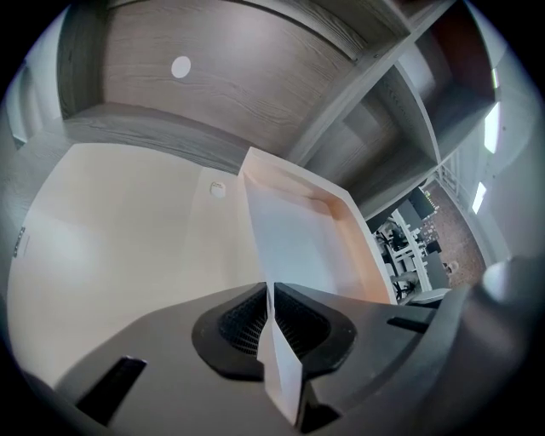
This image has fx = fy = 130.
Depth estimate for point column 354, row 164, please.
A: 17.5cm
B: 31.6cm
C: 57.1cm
B
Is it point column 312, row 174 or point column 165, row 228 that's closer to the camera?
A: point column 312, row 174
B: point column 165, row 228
B
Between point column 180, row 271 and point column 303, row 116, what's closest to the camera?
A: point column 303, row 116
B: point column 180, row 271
B
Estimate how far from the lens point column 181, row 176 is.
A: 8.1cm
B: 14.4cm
B
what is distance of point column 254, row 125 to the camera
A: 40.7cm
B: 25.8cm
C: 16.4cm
B
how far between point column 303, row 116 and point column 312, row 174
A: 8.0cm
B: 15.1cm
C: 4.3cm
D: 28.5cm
B
